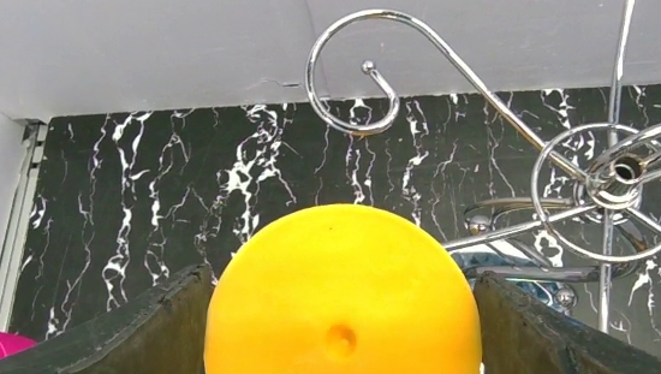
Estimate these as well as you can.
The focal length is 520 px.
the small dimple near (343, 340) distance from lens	13.9 centimetres
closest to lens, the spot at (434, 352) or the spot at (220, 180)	The spot at (434, 352)
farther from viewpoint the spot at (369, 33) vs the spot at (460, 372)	The spot at (369, 33)
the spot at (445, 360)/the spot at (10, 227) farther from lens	The spot at (10, 227)
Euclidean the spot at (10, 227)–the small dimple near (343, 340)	63.1 centimetres
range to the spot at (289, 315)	13.9 centimetres
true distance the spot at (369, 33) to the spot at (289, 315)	40.2 centimetres
